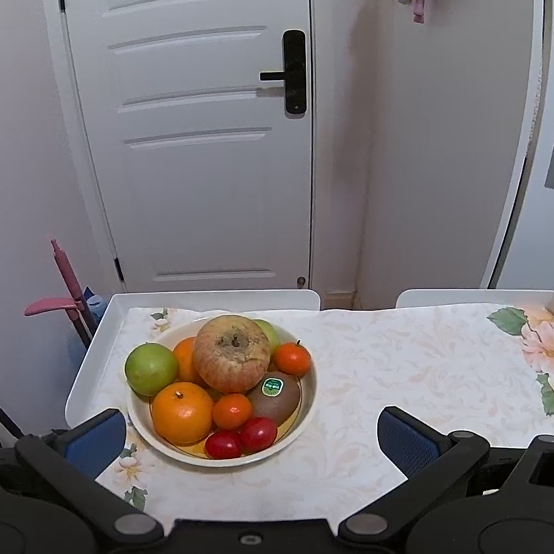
**Question:** Moving leftward in the image from the green apple seen at (152, 366), is the gripper heading away from or toward the kiwi?
**Answer:** Away from.

**Question:** Standing equally far from each, which of the large apple seen at (231, 354) or the red tomato seen at (260, 430) would call for the shorter focal length to fill the shot?
**Answer:** The large apple.

**Question:** To crop away whatever lies beyond the red tomato seen at (260, 430), on the side opposite the green apple seen at (152, 366), which edge of the image would you trim, right or left?
**Answer:** Right.

**Question:** Which of the large apple seen at (231, 354) or the red tomato seen at (260, 430) would a compact lightbox less easily hold for photographing?
**Answer:** The large apple.

